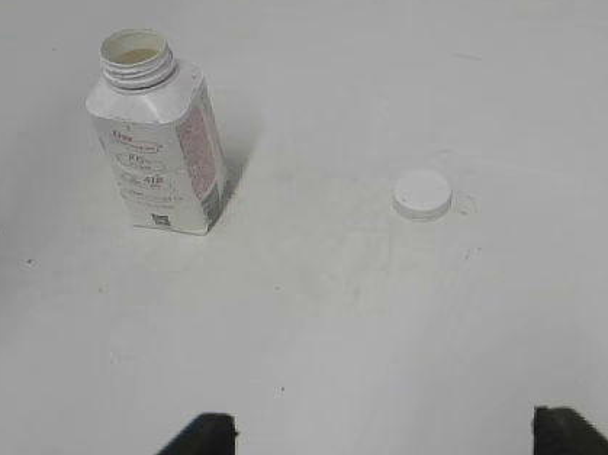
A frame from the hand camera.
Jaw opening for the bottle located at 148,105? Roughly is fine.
About 7 cm

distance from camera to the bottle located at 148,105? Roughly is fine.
About 39 cm

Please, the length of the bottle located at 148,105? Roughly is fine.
About 13 cm

